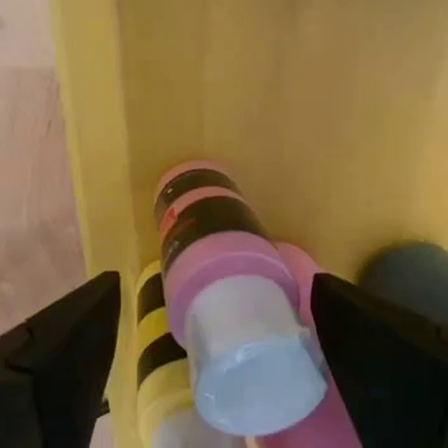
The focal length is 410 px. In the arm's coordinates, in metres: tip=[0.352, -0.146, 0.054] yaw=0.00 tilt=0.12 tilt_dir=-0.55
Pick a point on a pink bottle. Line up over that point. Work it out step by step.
Pink bottle: at (228, 312)
Going straight down, the gripper lands at: (221, 289)
Gap right in the picture ≈ -0.003 m
Gap up in the picture ≈ 0.011 m (measured parallel to the ground, though from here the point appears below the landing spot)
Picture right, in the arm's axes = (cos(yaw), sin(yaw)) = (cos(0.00), sin(0.00)) = (1.000, 0.000)
Picture up, in the arm's axes = (-sin(yaw), cos(yaw)) = (0.000, 1.000)
Move = gap right × picture right + gap up × picture up = -0.003 × (1.000, 0.000) + 0.011 × (0.000, 1.000) = (-0.003, 0.011) m
Goal = tip + move = (0.352, -0.146) + (-0.003, 0.011) = (0.349, -0.135) m
Distance to move = √((-0.003)² + 0.011²) = 0.011 m
Lined up before moving (within 0.02 m)? 0.011 < 0.02, so yes
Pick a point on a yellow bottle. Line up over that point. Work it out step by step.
Yellow bottle: at (156, 336)
Going straight down, the gripper lands at: (221, 289)
Gap right in the picture ≈ -0.018 m
Gap up in the picture ≈ -0.025 m
Picture right, in the arm's axes = (cos(yaw), sin(yaw)) = (cos(0.00), sin(0.00)) = (1.000, 0.000)
Picture up, in the arm's axes = (-sin(yaw), cos(yaw)) = (0.000, 1.000)
Move = gap right × picture right + gap up × picture up = -0.018 × (1.000, 0.000) + (-0.025) × (0.000, 1.000) = (-0.018, -0.025) m
Goal = tip + move = (0.352, -0.146) + (-0.018, -0.025) = (0.334, -0.171) m
Distance to move = √((-0.018)² + (-0.025)²) = 0.031 m
Lined up before moving (within 0.02 m)? 0.031 ≥ 0.02, so no
